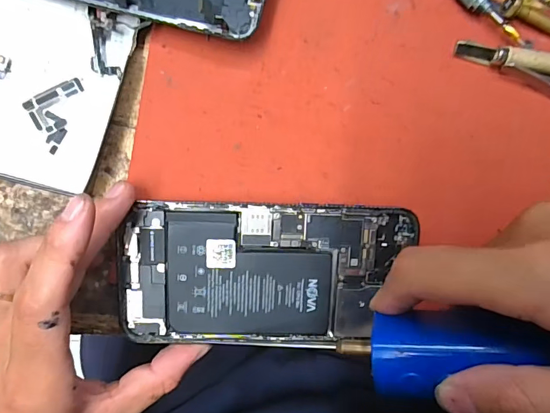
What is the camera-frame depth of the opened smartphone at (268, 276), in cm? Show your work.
Opposite edges: (119, 230), (418, 244)
Real span across the line of sight ≈ 16.3 cm
Apparent span = sqrt((418 - 119)^2 + (244 - 230)^2) = 299 px
Focal length ≈ 430 px
Depth = focal length * real span / apparent span = 430 * 16.3 / 299 = 23.4 cm
